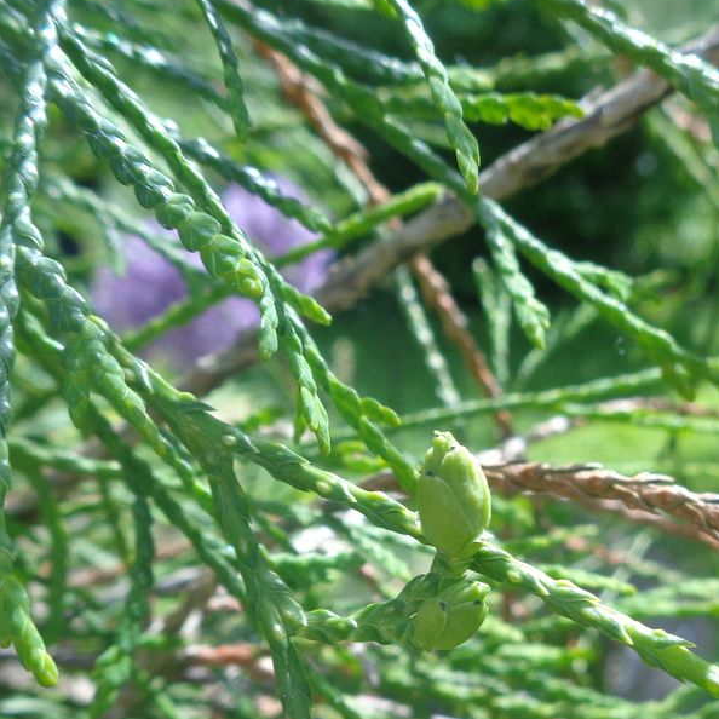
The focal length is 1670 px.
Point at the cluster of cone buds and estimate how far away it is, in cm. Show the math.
Pixel: (453, 542)
Endpoints: (443, 650), (453, 438)
Size in the image = √((453 - 443)² + (650 - 438)²) = 212 px
Physical size ≈ 1.3 cm
Distance from the camera = focal length · physical size / size in the image = 1670 · 1.3 / 212 = 10.2 cm
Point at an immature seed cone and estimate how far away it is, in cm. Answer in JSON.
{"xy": [452, 498], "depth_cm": 10.4}
